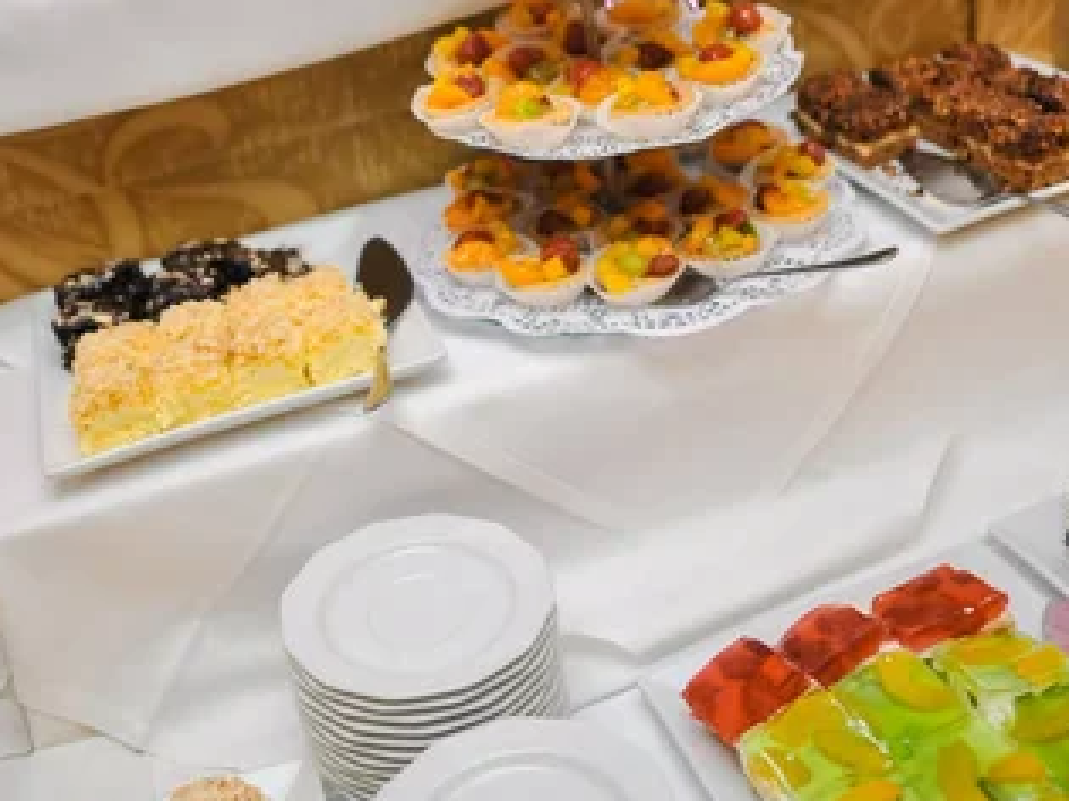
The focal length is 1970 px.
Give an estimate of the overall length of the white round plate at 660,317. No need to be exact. approximately 0.3 m
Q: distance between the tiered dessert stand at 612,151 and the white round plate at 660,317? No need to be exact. approximately 0.1 m
